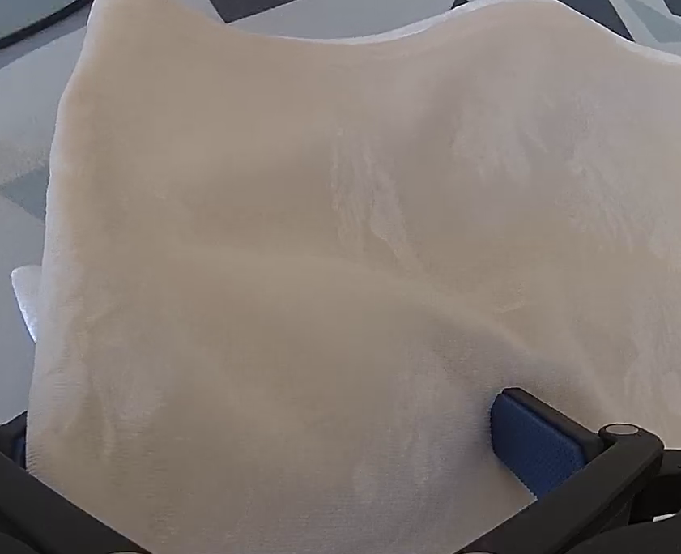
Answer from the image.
Compared with the surface at column 332, row 483, the surface at column 482, row 171 is farther from the lens by 1.9 inches.
Between the surface at column 540, row 323 and the surface at column 387, row 449, the object deeper in the scene is the surface at column 540, row 323.
The surface at column 285, row 296 sits 6.2 inches from the camera.
The estimated depth of the surface at column 6, row 378 from the camera is 5.8 inches.
From the lens, the surface at column 565, row 519 is about 2.9 inches away.
Measured in 3D, the distance from the surface at column 332, row 483 to the surface at column 285, row 296 is 1.9 inches.
Measured in 3D, the distance from the surface at column 6, row 378 to the surface at column 565, row 519 is 5.6 inches.
